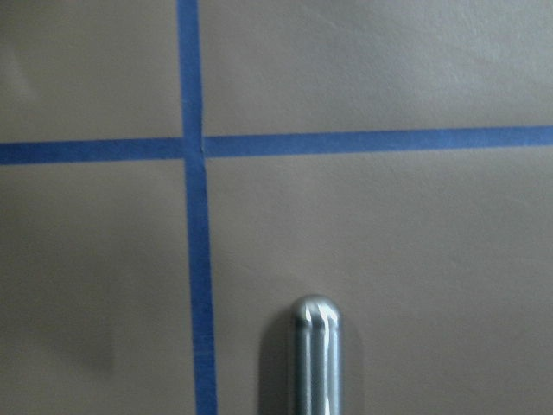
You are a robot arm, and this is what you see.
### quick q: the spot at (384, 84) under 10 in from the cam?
Yes

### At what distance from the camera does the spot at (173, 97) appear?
Roughly 7.2 in

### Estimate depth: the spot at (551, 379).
Roughly 7.5 in

